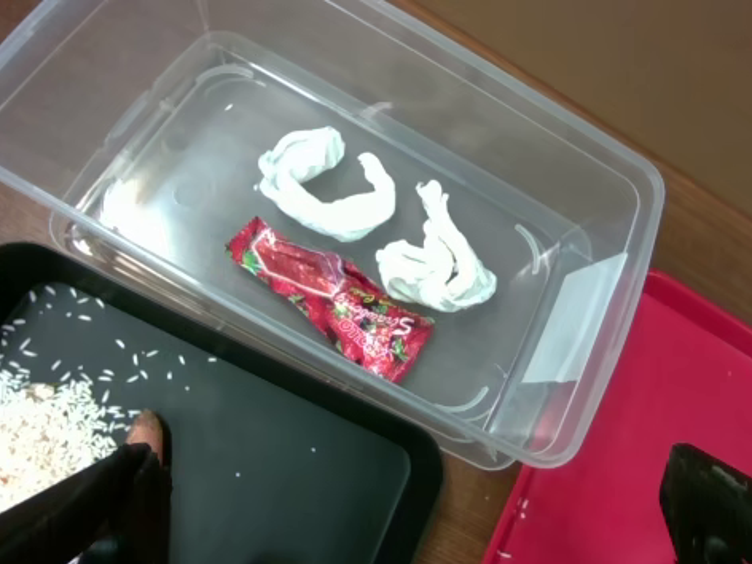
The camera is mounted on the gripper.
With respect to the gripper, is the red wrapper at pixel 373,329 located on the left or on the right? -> left
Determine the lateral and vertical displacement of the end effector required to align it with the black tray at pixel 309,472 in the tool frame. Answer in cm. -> left: 6.2 centimetres and down: 16.1 centimetres
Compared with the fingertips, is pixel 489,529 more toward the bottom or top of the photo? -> bottom
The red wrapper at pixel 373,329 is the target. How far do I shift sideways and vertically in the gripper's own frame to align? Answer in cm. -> left: 2.5 centimetres and down: 9.2 centimetres
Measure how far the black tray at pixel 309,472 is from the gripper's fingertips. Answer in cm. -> 23.2 centimetres
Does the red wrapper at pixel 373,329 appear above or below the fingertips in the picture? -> above
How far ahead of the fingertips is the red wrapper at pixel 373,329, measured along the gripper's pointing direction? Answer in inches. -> 8.2 inches
